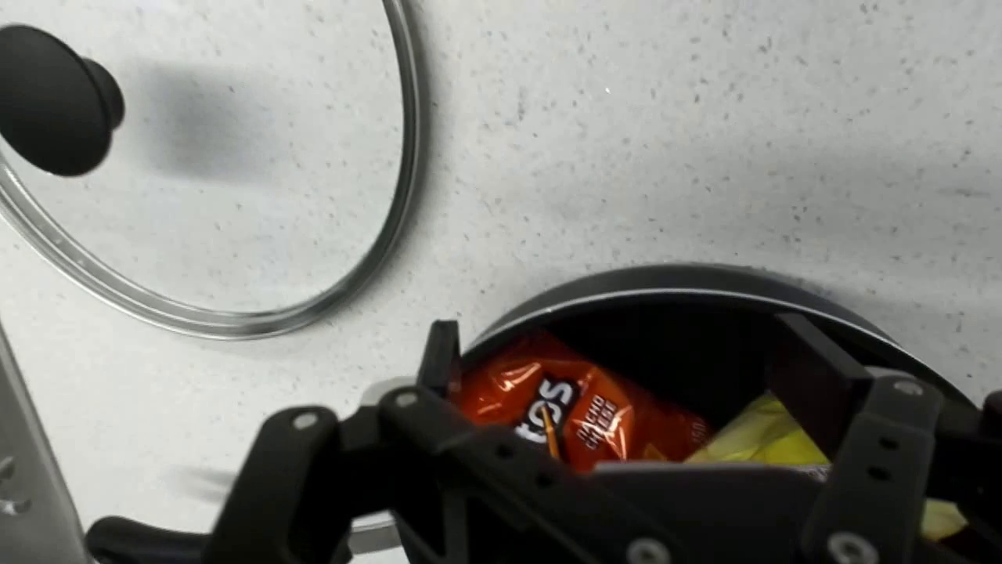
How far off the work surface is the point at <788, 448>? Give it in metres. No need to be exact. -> 0.07
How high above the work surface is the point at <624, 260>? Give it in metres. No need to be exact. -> 0.00
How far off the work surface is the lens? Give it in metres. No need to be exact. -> 0.26
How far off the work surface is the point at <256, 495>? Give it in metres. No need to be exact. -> 0.20
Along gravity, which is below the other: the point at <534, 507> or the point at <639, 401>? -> point at <639, 401>
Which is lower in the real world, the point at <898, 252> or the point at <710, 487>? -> point at <898, 252>
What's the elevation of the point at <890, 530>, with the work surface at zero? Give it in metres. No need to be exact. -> 0.20
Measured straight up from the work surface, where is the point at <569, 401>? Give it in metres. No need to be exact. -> 0.04
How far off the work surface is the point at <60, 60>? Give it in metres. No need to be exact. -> 0.07
